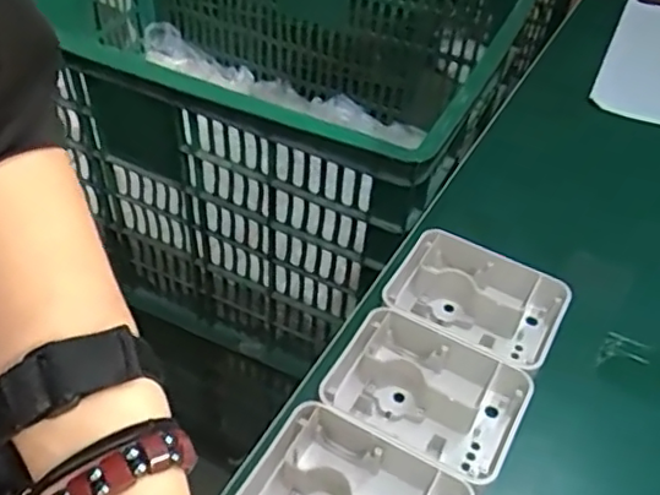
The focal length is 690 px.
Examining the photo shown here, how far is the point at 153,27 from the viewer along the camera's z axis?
119.2 centimetres

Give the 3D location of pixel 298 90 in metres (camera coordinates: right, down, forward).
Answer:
(-0.051, -0.254, 1.120)

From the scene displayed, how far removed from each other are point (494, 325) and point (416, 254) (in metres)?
0.084

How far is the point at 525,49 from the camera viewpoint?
5.845 ft

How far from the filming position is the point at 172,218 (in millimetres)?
839

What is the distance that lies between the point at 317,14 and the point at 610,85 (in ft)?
2.164

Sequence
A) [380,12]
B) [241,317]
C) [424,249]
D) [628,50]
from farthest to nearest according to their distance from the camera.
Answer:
1. [380,12]
2. [241,317]
3. [628,50]
4. [424,249]

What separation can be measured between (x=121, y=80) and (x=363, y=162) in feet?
0.873

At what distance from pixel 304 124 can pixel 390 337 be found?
0.214 meters

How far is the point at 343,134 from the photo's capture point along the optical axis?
2.010 ft

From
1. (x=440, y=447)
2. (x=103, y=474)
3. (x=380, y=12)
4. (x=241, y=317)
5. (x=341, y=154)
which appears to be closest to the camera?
(x=103, y=474)

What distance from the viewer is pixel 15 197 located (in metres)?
0.279

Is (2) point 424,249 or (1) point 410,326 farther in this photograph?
(2) point 424,249

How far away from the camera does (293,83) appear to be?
3.669 ft

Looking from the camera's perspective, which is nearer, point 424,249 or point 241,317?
point 424,249

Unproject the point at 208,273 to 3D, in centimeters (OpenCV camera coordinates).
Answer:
(-15.2, 3.3, 86.7)

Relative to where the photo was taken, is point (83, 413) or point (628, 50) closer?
point (83, 413)

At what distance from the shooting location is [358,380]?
513mm

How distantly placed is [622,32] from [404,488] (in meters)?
0.575

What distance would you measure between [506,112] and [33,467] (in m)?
0.624

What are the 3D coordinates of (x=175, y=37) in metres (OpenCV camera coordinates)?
(-0.267, -0.364, 1.200)

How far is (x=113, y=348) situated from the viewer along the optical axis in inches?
9.83

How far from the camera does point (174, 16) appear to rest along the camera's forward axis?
118.6cm
